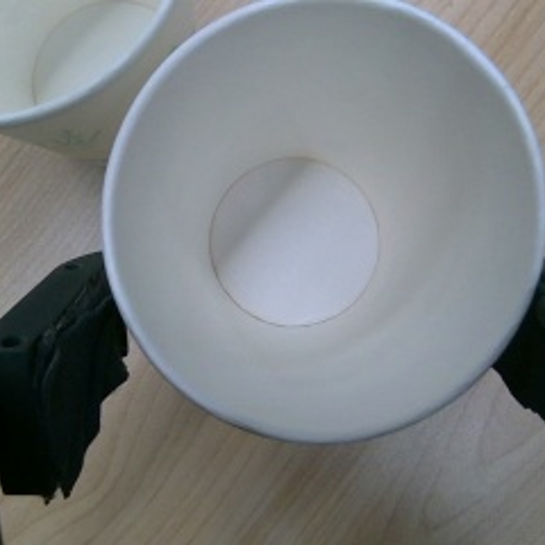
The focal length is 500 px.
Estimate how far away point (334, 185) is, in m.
0.140
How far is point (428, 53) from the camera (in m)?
0.075
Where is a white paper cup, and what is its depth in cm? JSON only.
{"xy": [323, 207], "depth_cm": 14.3}
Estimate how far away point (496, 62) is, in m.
0.158
